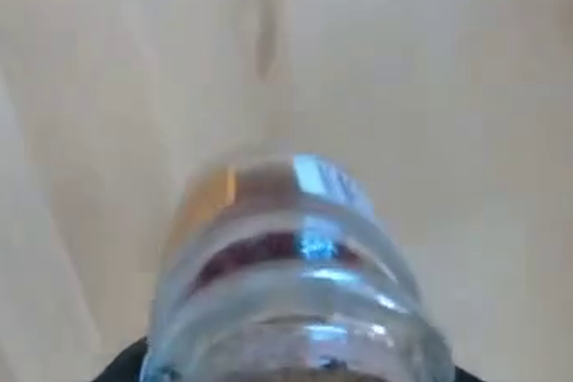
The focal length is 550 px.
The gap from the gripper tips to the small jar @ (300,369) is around 5.0 cm.
